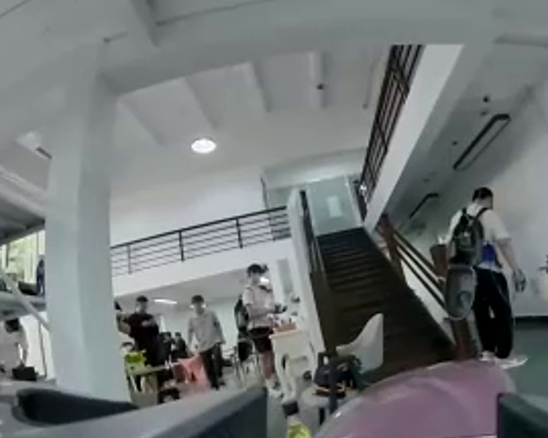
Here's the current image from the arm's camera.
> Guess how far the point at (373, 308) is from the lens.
That's 13.4 feet.
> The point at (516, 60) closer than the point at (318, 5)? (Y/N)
N.
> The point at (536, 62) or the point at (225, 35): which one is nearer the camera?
The point at (225, 35) is closest.
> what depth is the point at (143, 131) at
Its depth is about 24.4 feet.
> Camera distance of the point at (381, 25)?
Roughly 5.1 feet from the viewpoint.
